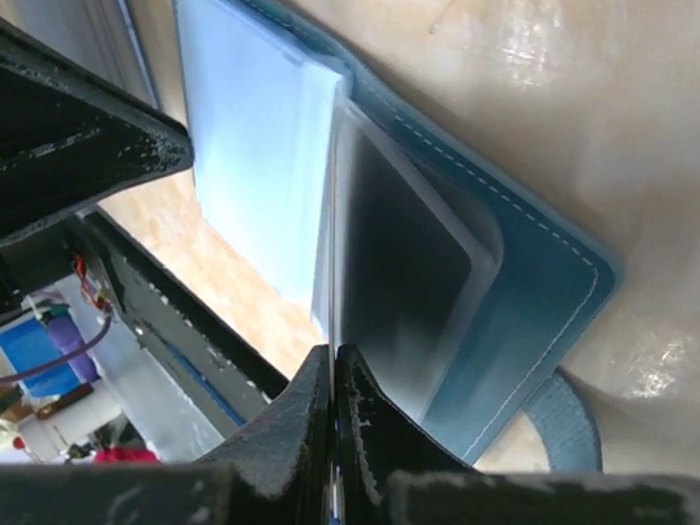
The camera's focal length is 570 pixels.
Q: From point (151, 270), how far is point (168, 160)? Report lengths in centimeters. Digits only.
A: 23.3
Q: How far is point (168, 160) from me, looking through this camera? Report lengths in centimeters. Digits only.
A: 20.5
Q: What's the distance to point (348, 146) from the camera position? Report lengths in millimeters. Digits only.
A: 145
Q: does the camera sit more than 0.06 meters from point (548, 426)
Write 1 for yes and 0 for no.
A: 1
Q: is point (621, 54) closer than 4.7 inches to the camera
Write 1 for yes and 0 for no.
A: 1
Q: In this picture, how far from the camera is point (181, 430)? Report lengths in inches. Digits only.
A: 23.0
